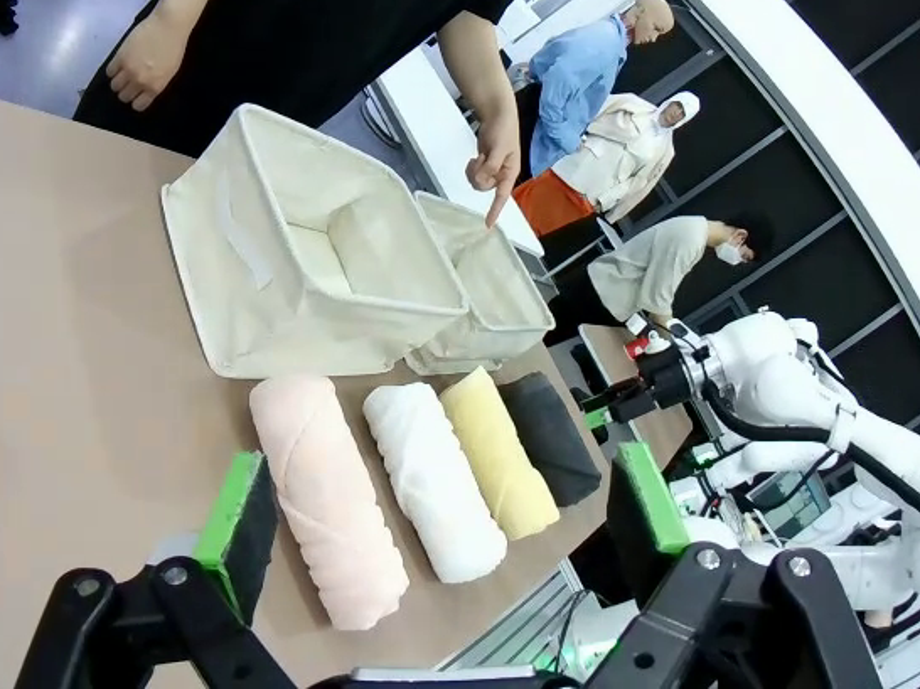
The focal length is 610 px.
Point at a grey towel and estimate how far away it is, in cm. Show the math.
Position in the image: (548, 432)
Opposite edges: (521, 379), (581, 499)
Apparent size = sqrt((581 - 521)^2 + (499 - 379)^2) = 134 px
Physical size: about 20.4 cm
Depth = focal length * physical size / apparent size = 610 * 20.4 / 134 = 92.9 cm
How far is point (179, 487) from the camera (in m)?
0.409
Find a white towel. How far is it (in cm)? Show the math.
Position in the image: (432, 479)
Opposite edges: (387, 385), (479, 577)
Apparent size = sqrt((479 - 387)^2 + (577 - 385)^2) = 213 px
Physical size: about 21.3 cm
Depth = focal length * physical size / apparent size = 610 * 21.3 / 213 = 61.0 cm
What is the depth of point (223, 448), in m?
0.466
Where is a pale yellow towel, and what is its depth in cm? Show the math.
Position in the image: (514, 491)
Opposite edges: (460, 381), (536, 533)
Apparent size = sqrt((536 - 460)^2 + (533 - 381)^2) = 170 px
Physical size: about 20.9 cm
Depth = focal length * physical size / apparent size = 610 * 20.9 / 170 = 75.0 cm
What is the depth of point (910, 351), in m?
3.278
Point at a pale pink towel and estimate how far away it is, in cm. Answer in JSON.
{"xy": [331, 511], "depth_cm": 44.7}
